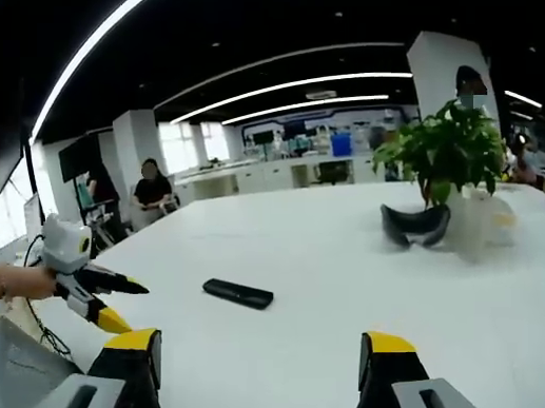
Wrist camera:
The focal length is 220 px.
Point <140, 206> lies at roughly 191.1 cm from the camera.
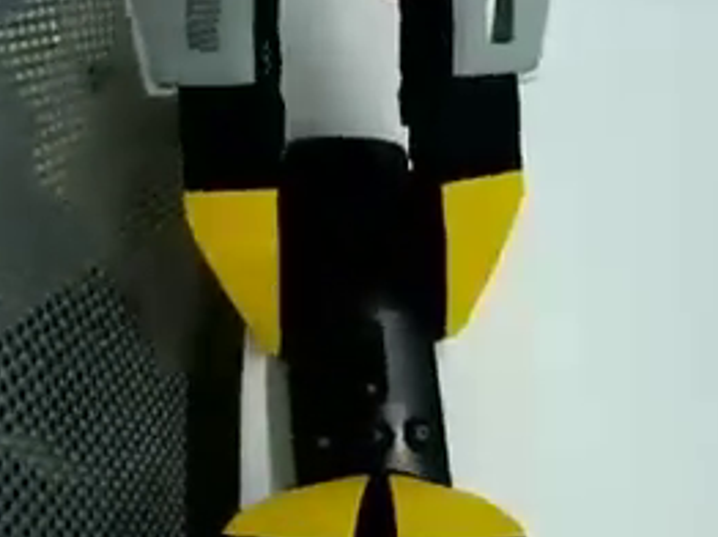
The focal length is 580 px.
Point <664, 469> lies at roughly 15.2 cm from the camera.
